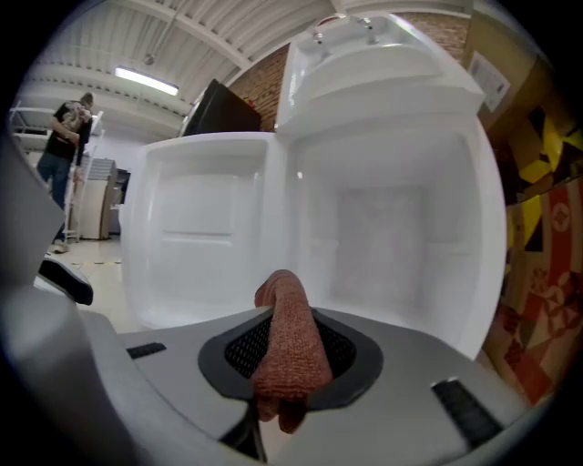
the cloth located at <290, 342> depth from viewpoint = 0.06 meters
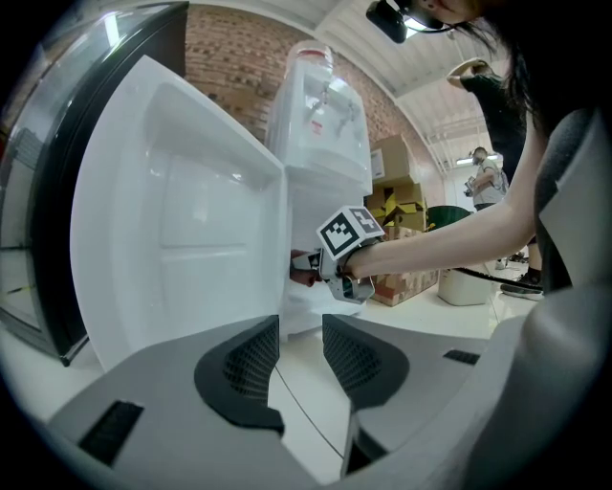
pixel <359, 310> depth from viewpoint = 0.43 meters
